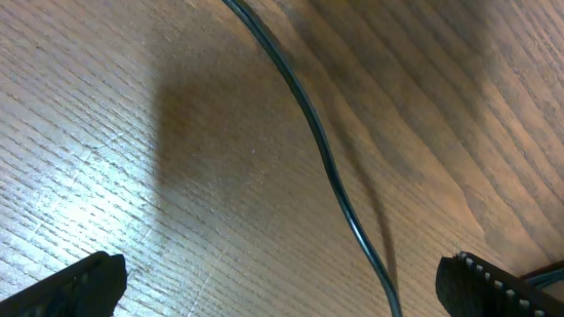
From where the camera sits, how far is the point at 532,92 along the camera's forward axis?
0.175 metres

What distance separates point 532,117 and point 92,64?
8.55 inches

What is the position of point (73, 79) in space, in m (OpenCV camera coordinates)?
(-0.082, -0.031, 0.131)

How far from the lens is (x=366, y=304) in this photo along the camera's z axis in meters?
0.179

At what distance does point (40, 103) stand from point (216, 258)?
9.7 cm

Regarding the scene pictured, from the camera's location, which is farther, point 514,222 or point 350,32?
point 514,222

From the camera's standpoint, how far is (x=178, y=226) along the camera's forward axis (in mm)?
150

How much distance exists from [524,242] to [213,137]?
0.188m

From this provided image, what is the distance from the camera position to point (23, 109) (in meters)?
0.129

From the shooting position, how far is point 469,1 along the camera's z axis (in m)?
0.158

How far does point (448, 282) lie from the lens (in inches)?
3.76

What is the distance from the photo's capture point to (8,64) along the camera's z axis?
0.125 meters

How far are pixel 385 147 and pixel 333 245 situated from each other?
2.18 inches

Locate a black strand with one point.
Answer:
(328,169)

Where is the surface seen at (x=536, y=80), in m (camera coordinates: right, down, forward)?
(0.136, -0.042, 0.174)

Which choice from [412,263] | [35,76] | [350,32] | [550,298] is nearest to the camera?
[550,298]

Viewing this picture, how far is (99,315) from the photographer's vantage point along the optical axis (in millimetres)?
86

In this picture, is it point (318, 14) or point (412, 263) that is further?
point (412, 263)
